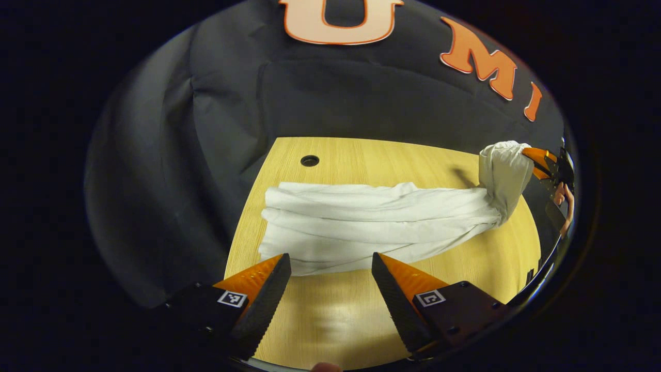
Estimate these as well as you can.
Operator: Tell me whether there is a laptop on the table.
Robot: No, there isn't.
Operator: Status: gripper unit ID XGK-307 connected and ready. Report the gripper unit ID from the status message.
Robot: The gripper unit ID is XGK-307.
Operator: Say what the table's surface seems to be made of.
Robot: Light wood or wood laminate.
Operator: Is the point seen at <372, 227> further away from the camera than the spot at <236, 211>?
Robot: No.
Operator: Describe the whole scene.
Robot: A fisheye view shows a white piece of cloth laid across a table, with its right end bunched up and held by another gripper. Two orange and black gripper fingers reach in from the bottom of the view. Behind the table is dark fabric with large orange-edged letters on it.
